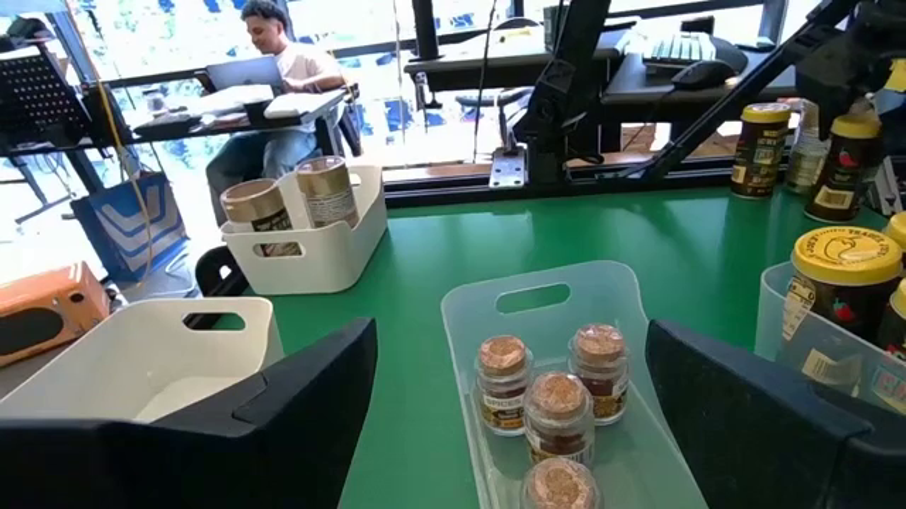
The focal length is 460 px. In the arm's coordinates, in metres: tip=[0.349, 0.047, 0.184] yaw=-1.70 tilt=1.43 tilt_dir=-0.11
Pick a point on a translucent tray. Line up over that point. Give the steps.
Translucent tray: at (643, 475)
Where the gripper would land: below the image
Error right in the image ≈ 0.079 m
Error up in the image ≈ 0.098 m
Image right, in the arm's axes = (cos(yaw), sin(yaw)) = (cos(-1.70), sin(-1.70)) = (-0.129, -0.992)
Image up, in the arm's axes = (-sin(yaw), cos(yaw)) = (0.992, -0.129)
Move = error right * image right + error up * image up = 0.079 * (-0.129, -0.992) + 0.098 * (0.992, -0.129) = (0.087, -0.091) m
Goal = tip + move = (0.349, 0.047) + (0.087, -0.091) = (0.436, -0.044) m
Length of the move = sqrt(0.087^2 + (-0.091)^2) = 0.126 m
Already lined up (within 0.02 m)? 0.126 >= 0.02, so no
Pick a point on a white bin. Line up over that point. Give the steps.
White bin: at (143, 366)
Where the gripper would land: below the image
Error right in the image ≈ -0.291 m
Error up in the image ≈ 0.200 m
Image right, in the arm's axes = (cos(yaw), sin(yaw)) = (cos(-1.70), sin(-1.70)) = (-0.129, -0.992)
Image up, in the arm's axes = (-sin(yaw), cos(yaw)) = (0.992, -0.129)
Move = error right * image right + error up * image up = -0.291 * (-0.129, -0.992) + 0.200 * (0.992, -0.129) = (0.236, 0.263) m
Goal = tip + move = (0.349, 0.047) + (0.236, 0.263) = (0.585, 0.310) m
Length of the move = sqrt(0.236^2 + 0.263^2) = 0.353 m
Already lined up (within 0.02 m)? 0.353 >= 0.02, so no
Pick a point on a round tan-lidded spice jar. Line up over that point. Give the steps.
Round tan-lidded spice jar: at (599, 361)
Where the gripper would land: below the image
Error right in the image ≈ 0.061 m
Error up in the image ≈ 0.135 m
Image right, in the arm's axes = (cos(yaw), sin(yaw)) = (cos(-1.70), sin(-1.70)) = (-0.129, -0.992)
Image up, in the arm's axes = (-sin(yaw), cos(yaw)) = (0.992, -0.129)
Move = error right * image right + error up * image up = 0.061 * (-0.129, -0.992) + 0.135 * (0.992, -0.129) = (0.126, -0.078) m
Goal = tip + move = (0.349, 0.047) + (0.126, -0.078) = (0.475, -0.031) m
Length of the move = sqrt(0.126^2 + (-0.078)^2) = 0.148 m
Already lined up (within 0.02 m)? 0.148 >= 0.02, so no
